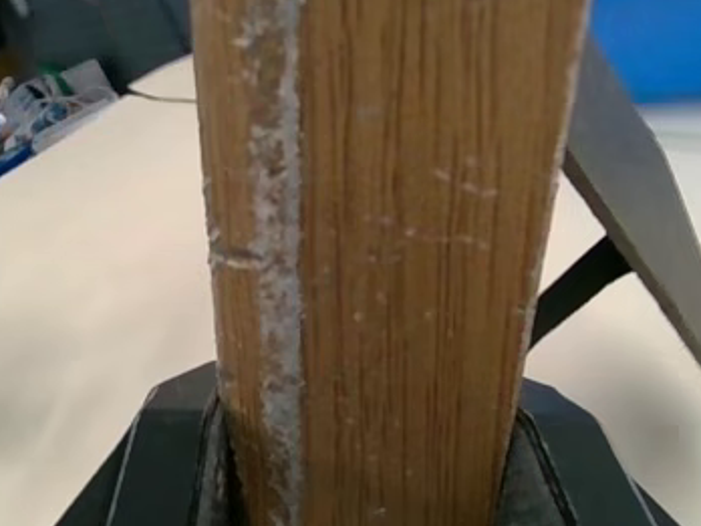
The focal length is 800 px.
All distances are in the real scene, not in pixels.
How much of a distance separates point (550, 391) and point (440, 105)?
36 mm

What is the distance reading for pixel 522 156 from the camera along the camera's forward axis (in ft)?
0.217

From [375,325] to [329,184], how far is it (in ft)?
0.041

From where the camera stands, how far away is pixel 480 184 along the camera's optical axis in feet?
0.216

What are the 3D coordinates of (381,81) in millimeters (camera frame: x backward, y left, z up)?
(-62, -2, 14)

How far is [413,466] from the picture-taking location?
7.3 cm

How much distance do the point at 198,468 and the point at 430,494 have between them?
22 millimetres

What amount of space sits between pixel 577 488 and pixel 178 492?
0.034m

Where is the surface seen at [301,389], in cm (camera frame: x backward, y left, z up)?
(-6.9, 0.4, -1.1)

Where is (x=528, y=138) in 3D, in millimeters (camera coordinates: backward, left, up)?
(-66, -14, 10)

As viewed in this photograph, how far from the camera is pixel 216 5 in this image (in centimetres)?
6.3

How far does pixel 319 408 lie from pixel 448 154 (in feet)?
0.080

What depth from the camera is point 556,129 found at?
6.7 centimetres

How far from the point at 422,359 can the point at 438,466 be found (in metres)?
0.011

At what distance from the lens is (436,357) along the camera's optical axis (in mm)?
69

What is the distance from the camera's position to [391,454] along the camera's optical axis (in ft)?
0.237

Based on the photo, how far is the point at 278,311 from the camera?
0.067m

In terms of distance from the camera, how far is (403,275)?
66 mm
